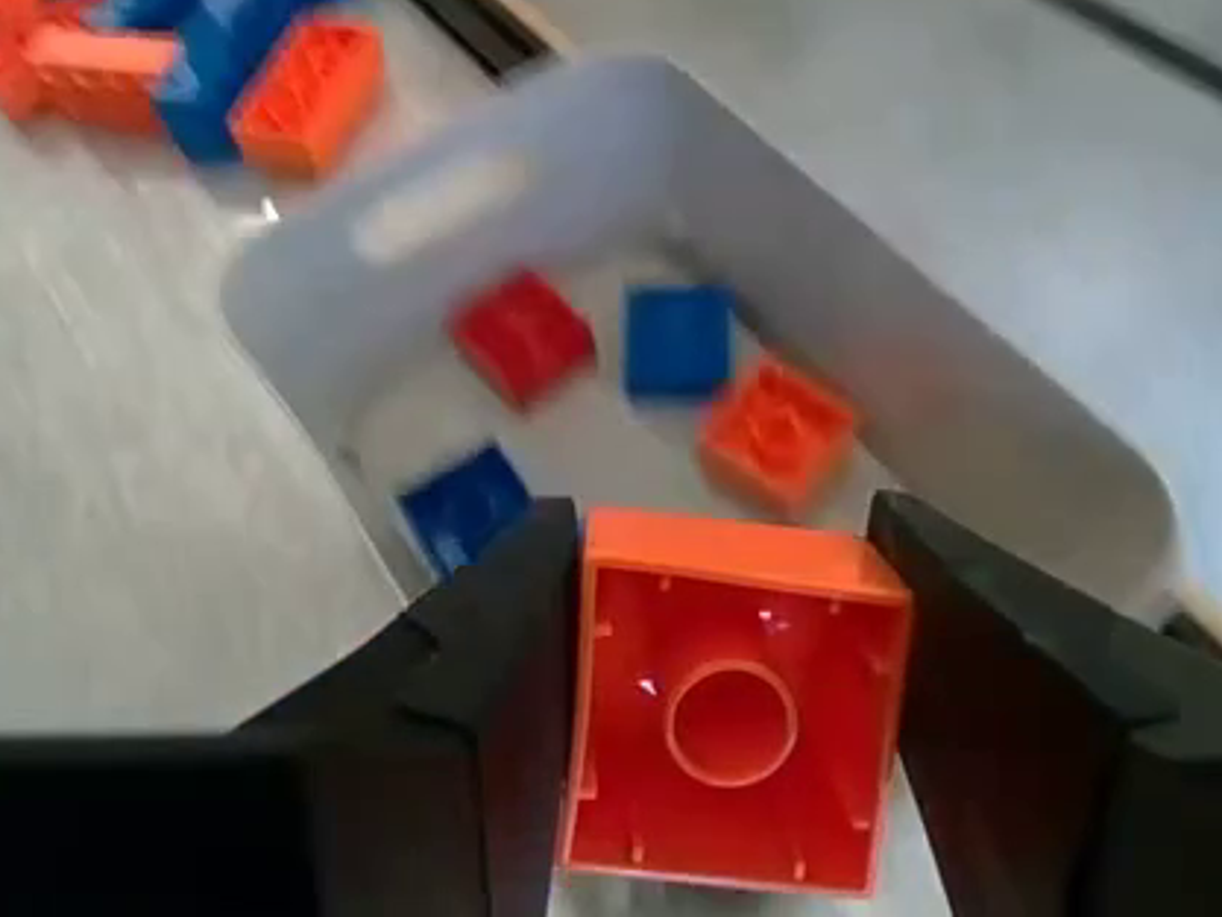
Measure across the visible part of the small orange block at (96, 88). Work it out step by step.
Physical span ≈ 3.6 cm
Edges: (93, 124), (103, 34)
Apparent span = √((103 − 93)² + (124 − 34)²) = 91 px
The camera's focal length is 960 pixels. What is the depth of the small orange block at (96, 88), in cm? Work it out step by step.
Distance = focal length × physical span ÷ apparent span = 960 × 3.6 ÷ 91 = 38.0 cm
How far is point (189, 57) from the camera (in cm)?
35.8
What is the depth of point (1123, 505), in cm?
18.9
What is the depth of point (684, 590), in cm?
8.7
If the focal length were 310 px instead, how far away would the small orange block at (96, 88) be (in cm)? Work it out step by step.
Distance = focal length × physical span ÷ apparent span = 310 × 3.6 ÷ 91 = 12.3 cm
